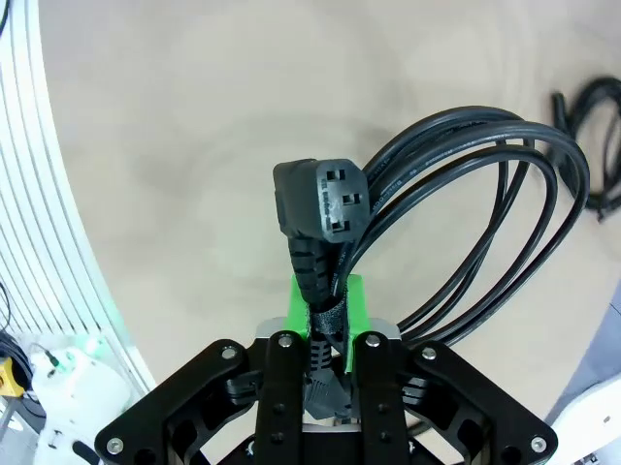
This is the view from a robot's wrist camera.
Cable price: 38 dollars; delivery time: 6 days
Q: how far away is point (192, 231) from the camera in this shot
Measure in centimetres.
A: 26.0
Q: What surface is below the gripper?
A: A plain beige surface
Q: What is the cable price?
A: The cable price is 38 dollars.
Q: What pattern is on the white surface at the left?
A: Parallel lines or ridges
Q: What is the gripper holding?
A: The gripper is holding a coiled black power cable.
